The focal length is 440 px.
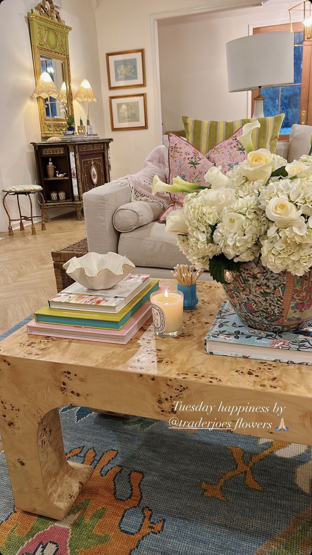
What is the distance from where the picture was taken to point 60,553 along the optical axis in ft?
3.18

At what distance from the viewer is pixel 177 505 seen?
1.07m

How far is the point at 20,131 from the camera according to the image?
4680 millimetres

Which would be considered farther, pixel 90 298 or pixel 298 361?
pixel 90 298

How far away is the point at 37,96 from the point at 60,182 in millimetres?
945

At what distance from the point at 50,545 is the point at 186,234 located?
76 cm

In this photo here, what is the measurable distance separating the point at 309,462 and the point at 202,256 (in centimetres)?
71

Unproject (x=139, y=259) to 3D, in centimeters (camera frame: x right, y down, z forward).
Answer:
(-8, -9, 219)

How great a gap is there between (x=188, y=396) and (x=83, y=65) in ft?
19.2

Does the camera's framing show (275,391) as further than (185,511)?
No

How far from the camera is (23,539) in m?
1.01

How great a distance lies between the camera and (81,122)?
538cm

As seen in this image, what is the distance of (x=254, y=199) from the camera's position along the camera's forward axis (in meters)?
0.80

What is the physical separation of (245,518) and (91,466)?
428 mm

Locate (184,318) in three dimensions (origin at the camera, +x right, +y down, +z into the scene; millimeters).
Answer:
(73, 102, 1109)

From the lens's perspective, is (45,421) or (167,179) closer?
(45,421)

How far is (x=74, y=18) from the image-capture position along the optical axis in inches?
219

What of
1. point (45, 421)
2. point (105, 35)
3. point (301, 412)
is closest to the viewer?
point (301, 412)

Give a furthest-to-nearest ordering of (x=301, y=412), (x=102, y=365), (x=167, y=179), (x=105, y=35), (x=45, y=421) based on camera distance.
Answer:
(x=105, y=35) → (x=167, y=179) → (x=45, y=421) → (x=102, y=365) → (x=301, y=412)

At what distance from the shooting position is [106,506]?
108 cm

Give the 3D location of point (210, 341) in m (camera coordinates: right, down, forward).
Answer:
(0.11, 0.13, 0.90)

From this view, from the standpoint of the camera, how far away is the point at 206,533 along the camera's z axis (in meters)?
0.99

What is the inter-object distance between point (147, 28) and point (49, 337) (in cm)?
582
